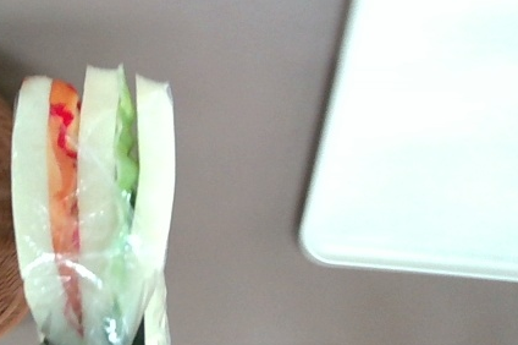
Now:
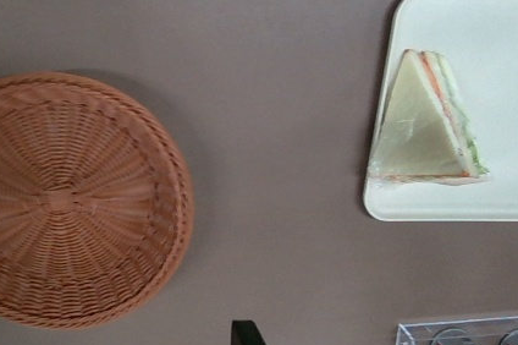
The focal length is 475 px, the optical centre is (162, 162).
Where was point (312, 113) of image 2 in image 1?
[235, 110]
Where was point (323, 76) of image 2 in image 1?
[252, 61]
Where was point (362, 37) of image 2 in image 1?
[310, 10]
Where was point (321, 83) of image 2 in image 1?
[250, 71]
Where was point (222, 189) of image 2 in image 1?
hidden
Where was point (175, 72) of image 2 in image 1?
[46, 40]
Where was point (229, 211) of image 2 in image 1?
hidden
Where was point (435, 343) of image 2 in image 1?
out of view
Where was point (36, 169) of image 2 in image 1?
out of view
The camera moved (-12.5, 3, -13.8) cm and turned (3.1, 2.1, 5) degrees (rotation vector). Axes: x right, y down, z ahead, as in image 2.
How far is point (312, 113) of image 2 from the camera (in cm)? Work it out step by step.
Same point in image 1: (235, 110)
Lens distortion: small
Without the rotation = (235, 110) rotated by (-3.1, -2.1, -5) degrees = (213, 131)
Parallax in x = 213 - 312 = -99 px
Pixels from centre = 213 - 162 = 51 px
Depth = (focal length * move right - pixels from centre * move ahead) / parallax = (475 * (-12.5) - 51 * (-13.8)) / (-99) = (-5937.5 - (-703.8)) / (-99) = -5233.7 / (-99) = 52.9 cm
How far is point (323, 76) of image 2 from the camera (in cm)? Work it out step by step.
Same point in image 1: (252, 61)
Lens distortion: small
Without the rotation = (252, 61) rotated by (-3.1, -2.1, -5) degrees = (225, 82)
Parallax in x = 225 - 323 = -98 px
Pixels from centre = 225 - 162 = 63 px
Depth = (focal length * move right - pixels from centre * move ahead) / parallax = (475 * (-12.5) - 63 * (-13.8)) / (-98) = (-5937.5 - (-869.4)) / (-98) = -5068.1 / (-98) = 51.7 cm
